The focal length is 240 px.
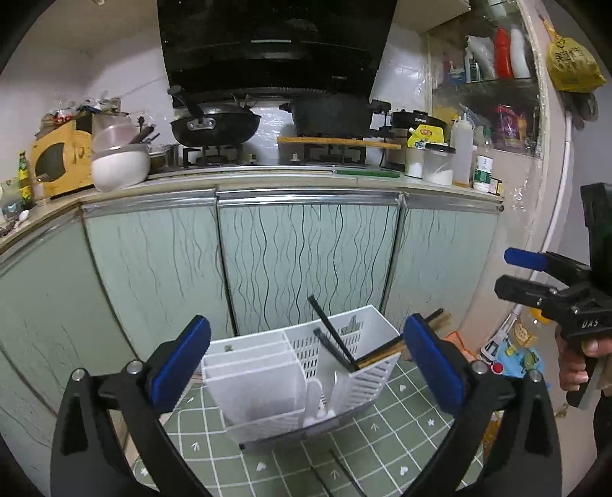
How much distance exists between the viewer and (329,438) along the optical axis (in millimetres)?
285

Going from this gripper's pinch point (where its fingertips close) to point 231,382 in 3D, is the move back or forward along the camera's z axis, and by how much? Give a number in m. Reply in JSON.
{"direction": "forward", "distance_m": 0.079}

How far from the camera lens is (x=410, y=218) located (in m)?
0.56

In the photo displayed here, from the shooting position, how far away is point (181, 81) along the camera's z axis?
69.1 centimetres

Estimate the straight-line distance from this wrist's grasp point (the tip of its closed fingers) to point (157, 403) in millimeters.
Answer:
92

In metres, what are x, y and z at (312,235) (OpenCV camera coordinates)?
(0.016, -0.043, 0.565)

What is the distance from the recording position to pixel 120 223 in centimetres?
47.6

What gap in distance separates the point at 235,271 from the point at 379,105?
677 millimetres

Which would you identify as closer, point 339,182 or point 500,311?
point 339,182

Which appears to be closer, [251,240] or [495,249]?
[251,240]

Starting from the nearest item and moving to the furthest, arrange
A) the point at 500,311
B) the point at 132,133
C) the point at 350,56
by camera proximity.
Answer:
the point at 132,133 → the point at 500,311 → the point at 350,56

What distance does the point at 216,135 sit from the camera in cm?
61.8

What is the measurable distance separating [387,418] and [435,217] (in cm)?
50.4

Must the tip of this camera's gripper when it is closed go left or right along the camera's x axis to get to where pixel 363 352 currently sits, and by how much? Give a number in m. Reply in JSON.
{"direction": "right", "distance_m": 0.093}

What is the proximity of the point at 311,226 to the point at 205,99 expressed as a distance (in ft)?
2.60

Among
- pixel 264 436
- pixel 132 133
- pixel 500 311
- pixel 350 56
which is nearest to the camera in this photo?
pixel 264 436

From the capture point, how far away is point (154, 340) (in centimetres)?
65.5

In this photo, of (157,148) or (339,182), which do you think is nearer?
(339,182)

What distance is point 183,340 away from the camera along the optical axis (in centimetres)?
8.3

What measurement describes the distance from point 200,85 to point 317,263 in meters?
0.90

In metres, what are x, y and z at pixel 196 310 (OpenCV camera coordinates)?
(-0.317, 0.165, 0.617)

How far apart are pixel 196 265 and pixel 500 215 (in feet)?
3.19

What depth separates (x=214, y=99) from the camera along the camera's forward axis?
0.80m

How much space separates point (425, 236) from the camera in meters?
0.59

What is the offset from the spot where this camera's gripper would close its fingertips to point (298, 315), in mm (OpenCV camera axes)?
(-21, 144, 534)

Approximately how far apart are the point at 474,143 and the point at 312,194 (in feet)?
2.15

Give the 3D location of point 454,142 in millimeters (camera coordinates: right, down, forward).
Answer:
(490, -365, 599)
